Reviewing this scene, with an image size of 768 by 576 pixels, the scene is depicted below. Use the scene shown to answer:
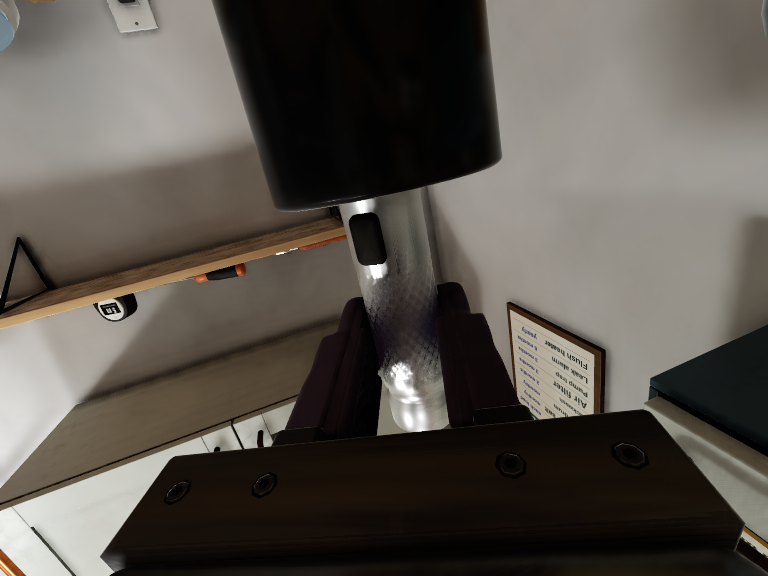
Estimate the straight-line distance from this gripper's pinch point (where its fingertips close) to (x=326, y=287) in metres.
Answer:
0.818

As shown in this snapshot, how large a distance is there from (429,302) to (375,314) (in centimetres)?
2.1

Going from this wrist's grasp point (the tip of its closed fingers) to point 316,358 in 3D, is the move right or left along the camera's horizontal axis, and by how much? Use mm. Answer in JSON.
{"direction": "left", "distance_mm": 33}

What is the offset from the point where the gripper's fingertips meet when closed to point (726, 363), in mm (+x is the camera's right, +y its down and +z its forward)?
(260, 47, 113)

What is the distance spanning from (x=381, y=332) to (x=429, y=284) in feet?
0.086

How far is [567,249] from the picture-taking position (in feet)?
1.742

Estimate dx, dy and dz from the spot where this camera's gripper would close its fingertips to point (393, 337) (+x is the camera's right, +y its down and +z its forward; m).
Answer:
(-0.007, 0.006, -0.024)

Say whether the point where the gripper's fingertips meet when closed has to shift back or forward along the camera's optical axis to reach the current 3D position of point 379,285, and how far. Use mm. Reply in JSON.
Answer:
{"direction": "back", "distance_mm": 32}

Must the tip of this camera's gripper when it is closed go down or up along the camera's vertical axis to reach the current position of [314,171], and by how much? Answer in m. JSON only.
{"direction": "up", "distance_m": 0.043}

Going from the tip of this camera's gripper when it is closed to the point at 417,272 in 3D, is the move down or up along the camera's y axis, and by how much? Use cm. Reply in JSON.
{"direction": "up", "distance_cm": 1.9}

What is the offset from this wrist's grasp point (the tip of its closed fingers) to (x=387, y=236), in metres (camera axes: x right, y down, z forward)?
(-0.010, -0.030, -0.040)

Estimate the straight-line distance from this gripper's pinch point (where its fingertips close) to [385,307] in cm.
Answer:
3.1

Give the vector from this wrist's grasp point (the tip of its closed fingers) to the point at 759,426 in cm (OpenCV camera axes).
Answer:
(22.7, 7.5, 6.0)

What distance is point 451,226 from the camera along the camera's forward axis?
888 mm

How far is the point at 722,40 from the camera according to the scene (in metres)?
0.292

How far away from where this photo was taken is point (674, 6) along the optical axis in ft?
1.037

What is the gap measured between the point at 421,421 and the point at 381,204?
0.297 ft

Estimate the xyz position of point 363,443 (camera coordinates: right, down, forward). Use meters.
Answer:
(-0.004, 0.030, 0.064)

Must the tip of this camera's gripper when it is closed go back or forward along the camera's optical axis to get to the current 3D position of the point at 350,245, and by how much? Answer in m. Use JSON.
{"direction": "back", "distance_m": 0.029}

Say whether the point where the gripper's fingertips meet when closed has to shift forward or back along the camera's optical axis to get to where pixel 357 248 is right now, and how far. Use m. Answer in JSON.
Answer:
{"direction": "back", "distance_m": 0.038}
